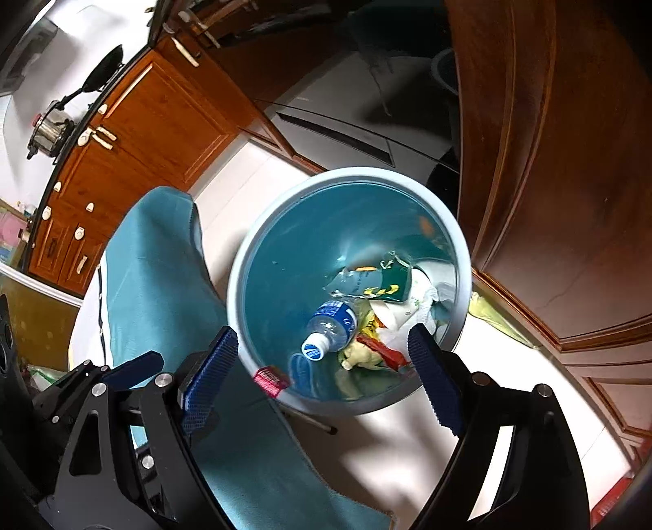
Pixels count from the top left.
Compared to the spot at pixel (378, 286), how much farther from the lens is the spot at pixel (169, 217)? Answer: Estimated 7.6 cm.
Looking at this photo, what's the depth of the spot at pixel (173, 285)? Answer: 29.7 cm, roughly.
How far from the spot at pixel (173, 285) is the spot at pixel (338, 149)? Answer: Straight line: 39.4 cm.
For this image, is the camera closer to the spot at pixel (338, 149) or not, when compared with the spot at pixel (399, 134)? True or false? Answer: False
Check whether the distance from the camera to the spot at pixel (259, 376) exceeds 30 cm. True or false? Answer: False
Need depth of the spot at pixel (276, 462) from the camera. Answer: It's about 19.6 cm away.
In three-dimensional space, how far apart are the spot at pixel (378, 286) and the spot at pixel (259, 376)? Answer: My estimate is 20.7 cm.
